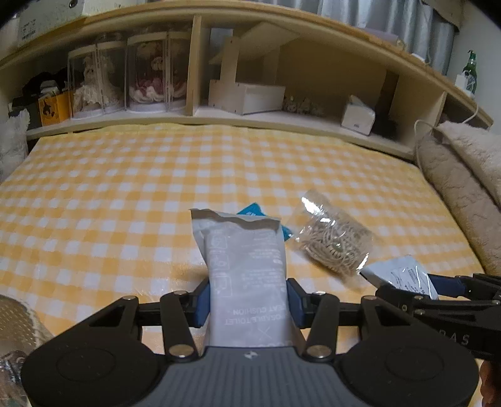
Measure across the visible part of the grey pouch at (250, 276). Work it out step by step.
Real size ≈ 4.6 cm
Opposite edges: (210, 280), (285, 273)
Apparent size = √((285 - 210)² + (280 - 273)²) = 75 px
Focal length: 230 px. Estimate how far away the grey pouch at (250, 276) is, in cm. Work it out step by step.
Depth = focal length · real size / apparent size = 230 · 4.6 / 75 = 14.1 cm
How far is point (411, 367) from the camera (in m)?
0.043
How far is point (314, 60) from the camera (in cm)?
58.0
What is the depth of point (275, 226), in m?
0.167
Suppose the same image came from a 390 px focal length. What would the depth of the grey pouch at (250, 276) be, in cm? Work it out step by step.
Depth = focal length · real size / apparent size = 390 · 4.6 / 75 = 23.9 cm
